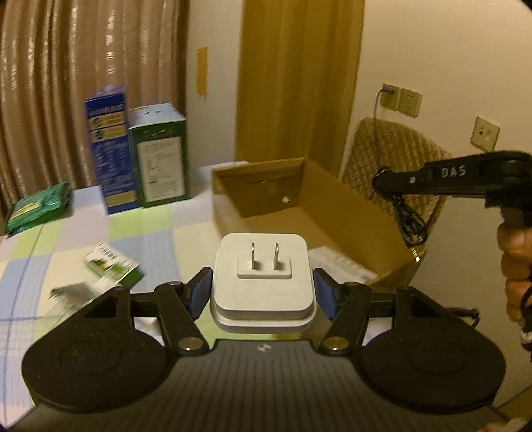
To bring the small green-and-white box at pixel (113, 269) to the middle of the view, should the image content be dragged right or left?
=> right
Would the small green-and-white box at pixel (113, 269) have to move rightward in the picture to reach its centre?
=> yes
